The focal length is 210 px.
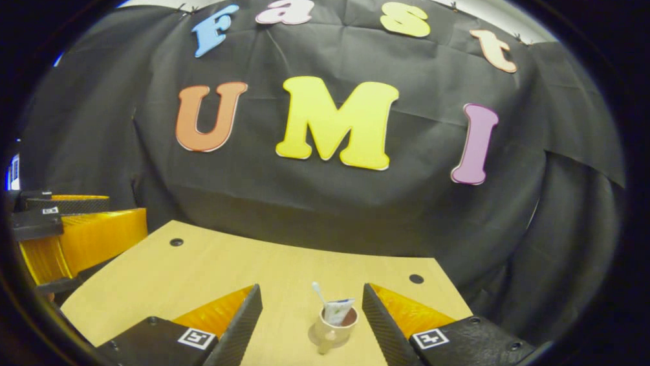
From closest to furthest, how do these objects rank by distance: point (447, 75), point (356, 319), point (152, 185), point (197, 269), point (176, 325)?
point (176, 325)
point (356, 319)
point (197, 269)
point (447, 75)
point (152, 185)

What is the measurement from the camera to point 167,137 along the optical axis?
2.119 feet

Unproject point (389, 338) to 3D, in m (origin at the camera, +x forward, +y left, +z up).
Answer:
(0.078, -0.037, -0.094)

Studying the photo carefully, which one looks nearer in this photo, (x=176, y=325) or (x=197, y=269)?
(x=176, y=325)

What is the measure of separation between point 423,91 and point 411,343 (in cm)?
73.3

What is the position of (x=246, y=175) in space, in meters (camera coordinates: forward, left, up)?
(0.673, 0.266, 0.033)

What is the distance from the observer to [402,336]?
68 millimetres

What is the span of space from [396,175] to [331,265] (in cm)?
38.8

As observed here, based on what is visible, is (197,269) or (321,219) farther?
(321,219)

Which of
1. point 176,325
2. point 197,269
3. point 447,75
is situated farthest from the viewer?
point 447,75

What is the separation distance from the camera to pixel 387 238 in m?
0.689

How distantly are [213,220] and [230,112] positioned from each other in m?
0.461

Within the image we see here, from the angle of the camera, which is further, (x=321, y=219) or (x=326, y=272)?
(x=321, y=219)

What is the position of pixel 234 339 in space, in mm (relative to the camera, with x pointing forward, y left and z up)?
(70, 46, -91)

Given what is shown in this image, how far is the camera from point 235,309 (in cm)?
9.8

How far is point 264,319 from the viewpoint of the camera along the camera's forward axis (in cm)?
35.8

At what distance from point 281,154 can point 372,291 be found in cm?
60.3

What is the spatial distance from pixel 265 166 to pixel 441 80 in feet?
2.321

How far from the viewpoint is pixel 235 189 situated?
0.676 m

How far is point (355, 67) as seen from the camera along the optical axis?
59.2 cm

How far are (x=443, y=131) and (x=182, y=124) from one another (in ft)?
3.115

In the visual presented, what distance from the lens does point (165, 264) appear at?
433 millimetres

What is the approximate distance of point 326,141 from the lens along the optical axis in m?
0.647
